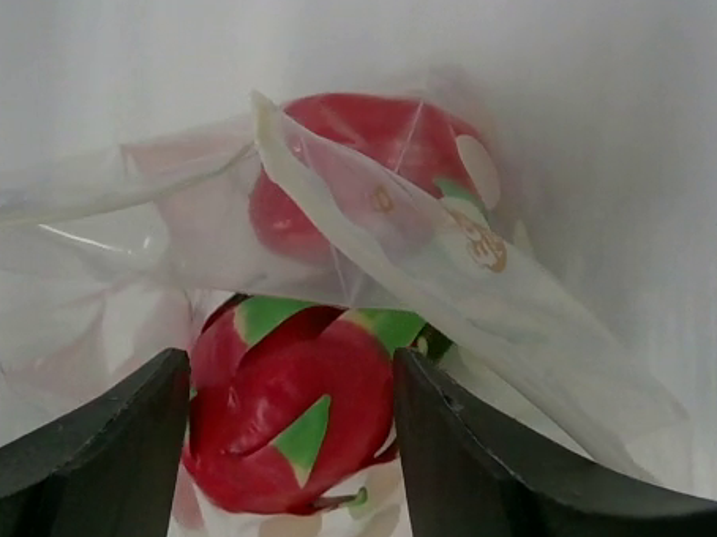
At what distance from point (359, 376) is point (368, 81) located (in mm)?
151

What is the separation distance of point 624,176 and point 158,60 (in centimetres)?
29.8

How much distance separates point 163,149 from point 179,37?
0.235 feet

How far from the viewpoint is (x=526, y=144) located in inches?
10.28

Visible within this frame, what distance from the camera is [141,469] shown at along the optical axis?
10.1 cm

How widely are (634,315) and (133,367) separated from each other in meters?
0.307

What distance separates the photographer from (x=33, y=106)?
49.1 cm

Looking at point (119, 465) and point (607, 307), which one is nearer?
point (119, 465)

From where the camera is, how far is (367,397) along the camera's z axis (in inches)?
9.12

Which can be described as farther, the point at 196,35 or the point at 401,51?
the point at 196,35

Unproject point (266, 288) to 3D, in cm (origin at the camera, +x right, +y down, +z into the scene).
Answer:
(-3.6, 0.8, 23.9)

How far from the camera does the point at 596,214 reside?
246 millimetres

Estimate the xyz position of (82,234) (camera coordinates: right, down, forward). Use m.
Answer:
(-0.205, -0.025, 0.443)

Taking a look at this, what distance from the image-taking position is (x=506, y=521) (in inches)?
2.84

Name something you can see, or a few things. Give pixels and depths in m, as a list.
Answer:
- pink-red fruit (292, 420): 0.223 m
- red pepper (387, 128): 0.236 m

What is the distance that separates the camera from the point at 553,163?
255 millimetres

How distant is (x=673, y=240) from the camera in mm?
231

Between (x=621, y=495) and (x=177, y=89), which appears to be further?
(x=177, y=89)
